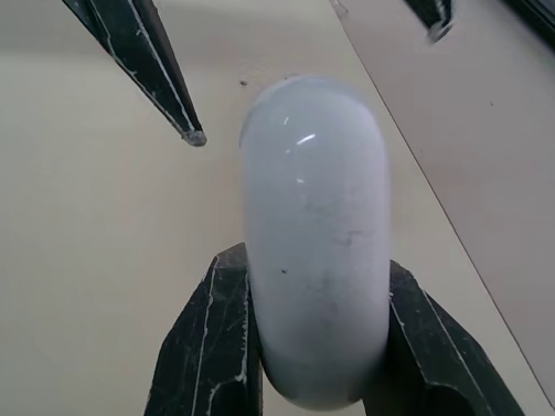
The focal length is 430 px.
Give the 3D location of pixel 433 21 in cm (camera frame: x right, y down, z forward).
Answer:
(3.2, -3.8, 8.9)

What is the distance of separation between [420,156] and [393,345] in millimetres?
213

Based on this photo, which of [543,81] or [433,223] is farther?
[543,81]

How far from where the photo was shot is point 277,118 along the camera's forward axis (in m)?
0.064

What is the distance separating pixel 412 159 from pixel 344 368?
21.3 cm

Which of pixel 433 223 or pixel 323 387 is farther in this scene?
pixel 433 223

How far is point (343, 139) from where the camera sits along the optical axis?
6.2 centimetres

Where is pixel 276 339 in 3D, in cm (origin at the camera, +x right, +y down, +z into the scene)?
(0.0, 2.0, 6.4)

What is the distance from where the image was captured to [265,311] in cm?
6.5

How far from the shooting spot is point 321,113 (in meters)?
0.063

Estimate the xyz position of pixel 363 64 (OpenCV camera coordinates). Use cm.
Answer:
(5.7, -9.5, 29.0)

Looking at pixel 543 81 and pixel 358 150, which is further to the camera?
pixel 543 81

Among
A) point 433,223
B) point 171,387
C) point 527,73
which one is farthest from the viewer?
point 527,73

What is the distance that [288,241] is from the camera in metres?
0.061

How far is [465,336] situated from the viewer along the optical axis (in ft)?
0.211

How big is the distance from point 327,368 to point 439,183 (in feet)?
0.697

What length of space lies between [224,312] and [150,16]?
2.18 inches

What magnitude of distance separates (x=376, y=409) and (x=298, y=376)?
0.056 feet

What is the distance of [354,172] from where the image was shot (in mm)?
62

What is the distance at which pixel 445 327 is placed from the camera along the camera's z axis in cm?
6.6

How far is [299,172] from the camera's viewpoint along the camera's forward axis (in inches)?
2.38

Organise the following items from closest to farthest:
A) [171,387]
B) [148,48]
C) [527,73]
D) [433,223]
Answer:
1. [171,387]
2. [148,48]
3. [433,223]
4. [527,73]
